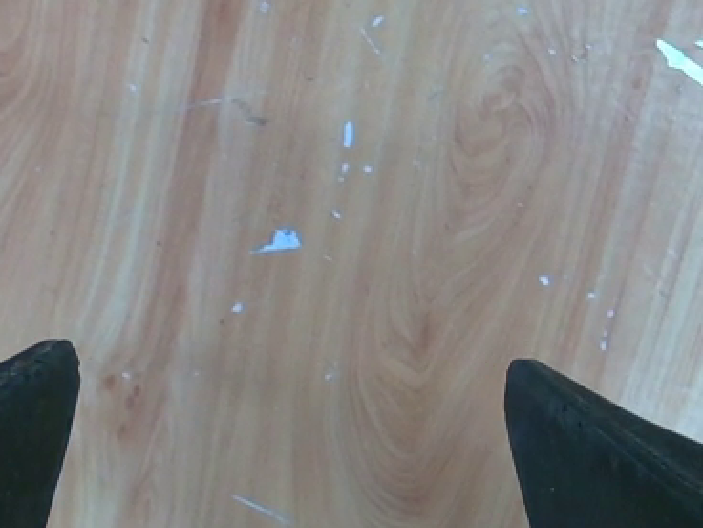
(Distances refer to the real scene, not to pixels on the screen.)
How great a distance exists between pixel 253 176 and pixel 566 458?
0.544 ft

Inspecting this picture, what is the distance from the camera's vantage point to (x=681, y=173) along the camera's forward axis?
0.229 meters

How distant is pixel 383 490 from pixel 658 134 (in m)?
0.141

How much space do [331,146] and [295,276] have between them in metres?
0.046

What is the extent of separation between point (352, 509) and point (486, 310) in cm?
8.1

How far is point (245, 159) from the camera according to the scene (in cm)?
25.9

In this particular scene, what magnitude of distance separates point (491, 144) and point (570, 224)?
0.035m

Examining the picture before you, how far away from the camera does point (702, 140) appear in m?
0.227

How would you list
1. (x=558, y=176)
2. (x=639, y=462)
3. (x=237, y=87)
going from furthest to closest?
1. (x=237, y=87)
2. (x=558, y=176)
3. (x=639, y=462)

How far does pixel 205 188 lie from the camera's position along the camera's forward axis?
262 mm

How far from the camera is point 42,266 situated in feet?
0.910

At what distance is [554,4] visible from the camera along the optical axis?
9.30 inches

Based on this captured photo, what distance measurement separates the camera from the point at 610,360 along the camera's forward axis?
0.765ft

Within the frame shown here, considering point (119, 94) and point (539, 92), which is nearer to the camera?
point (539, 92)

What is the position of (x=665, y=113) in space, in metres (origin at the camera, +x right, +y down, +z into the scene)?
(0.093, -0.045, 0.230)

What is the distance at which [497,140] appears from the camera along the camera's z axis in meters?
0.240

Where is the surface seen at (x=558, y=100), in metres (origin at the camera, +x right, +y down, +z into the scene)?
(0.063, -0.050, 0.236)

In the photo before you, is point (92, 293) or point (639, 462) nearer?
point (639, 462)

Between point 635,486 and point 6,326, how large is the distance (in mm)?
252

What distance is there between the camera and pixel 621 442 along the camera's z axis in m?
0.101

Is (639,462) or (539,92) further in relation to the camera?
(539,92)

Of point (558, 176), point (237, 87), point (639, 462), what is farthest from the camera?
point (237, 87)

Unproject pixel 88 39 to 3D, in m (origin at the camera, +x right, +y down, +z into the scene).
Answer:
(-0.098, -0.084, 0.272)
